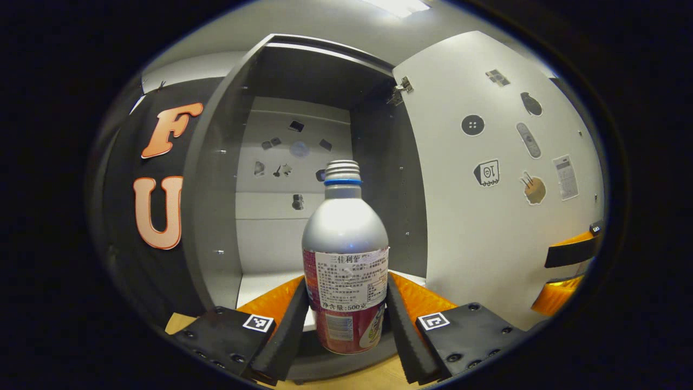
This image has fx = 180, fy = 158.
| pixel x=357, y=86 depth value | 424 mm |
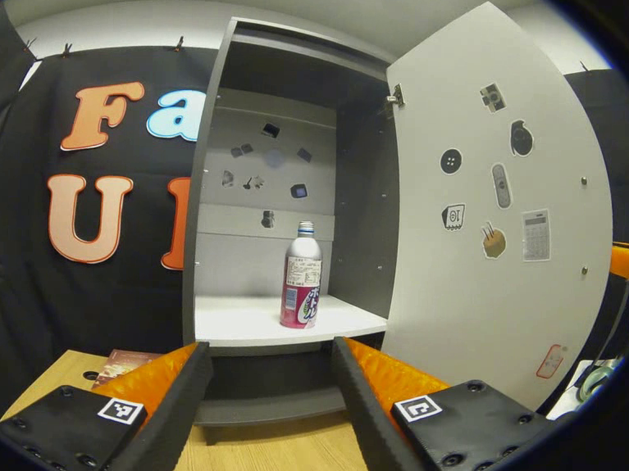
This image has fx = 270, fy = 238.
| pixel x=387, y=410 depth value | 77 mm |
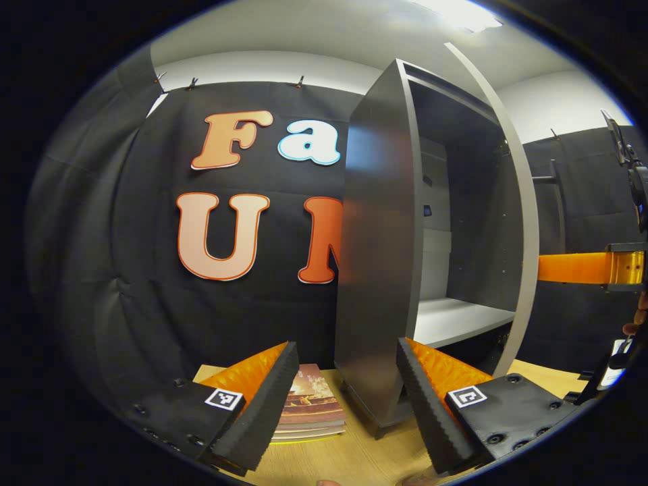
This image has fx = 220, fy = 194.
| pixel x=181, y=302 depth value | 588 mm |
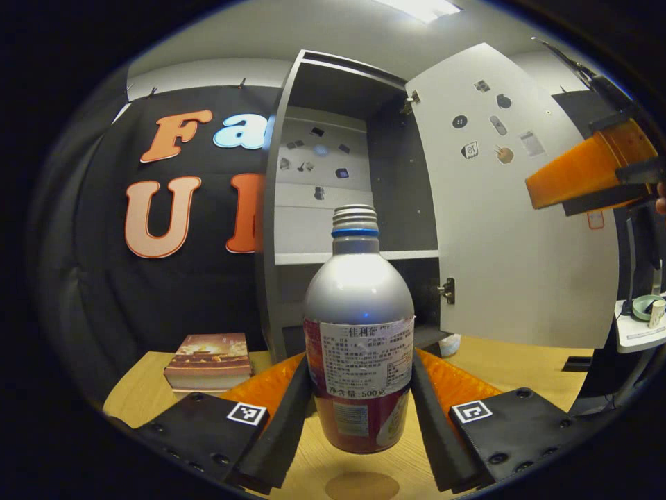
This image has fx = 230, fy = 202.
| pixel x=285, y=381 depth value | 99 mm |
